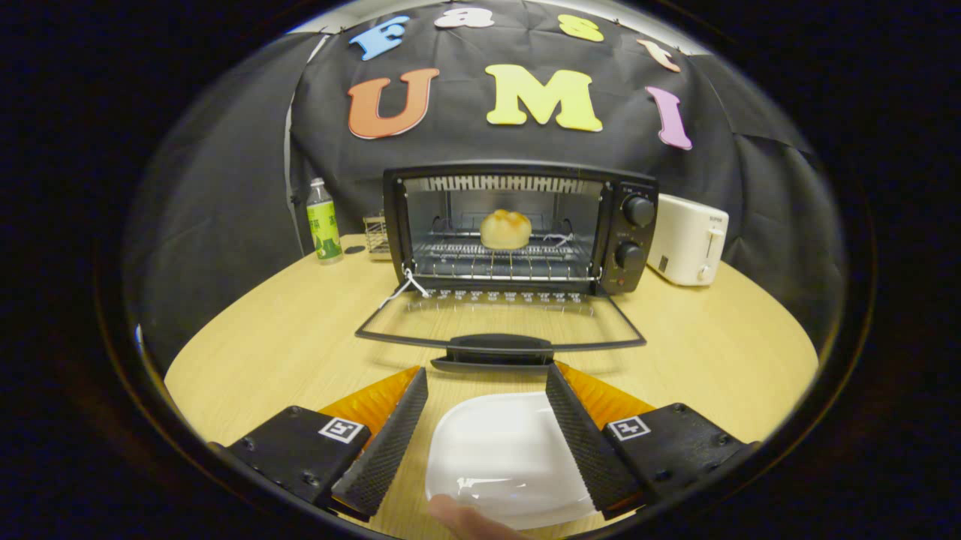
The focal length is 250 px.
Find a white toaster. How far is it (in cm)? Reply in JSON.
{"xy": [687, 240], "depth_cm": 29.7}
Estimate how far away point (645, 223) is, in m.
0.237
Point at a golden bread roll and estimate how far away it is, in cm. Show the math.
Pixel: (505, 229)
Edge pixels: (479, 229), (531, 229)
Span in pixels = 531 - 479 = 52 px
Physical span ~ 6.2 cm
Depth = focal length * physical span / span in pixels = 250 * 6.2 / 52 = 29.8 cm
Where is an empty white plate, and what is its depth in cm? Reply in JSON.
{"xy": [503, 450], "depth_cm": 12.6}
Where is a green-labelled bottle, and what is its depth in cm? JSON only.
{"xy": [323, 221], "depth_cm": 40.4}
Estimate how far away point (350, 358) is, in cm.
21.5
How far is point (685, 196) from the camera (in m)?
0.587
